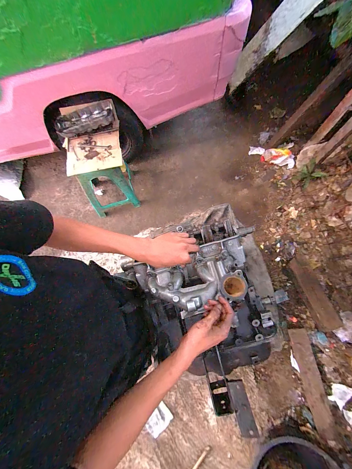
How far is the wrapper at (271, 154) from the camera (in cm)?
151.8
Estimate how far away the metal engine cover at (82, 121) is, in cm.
107.7
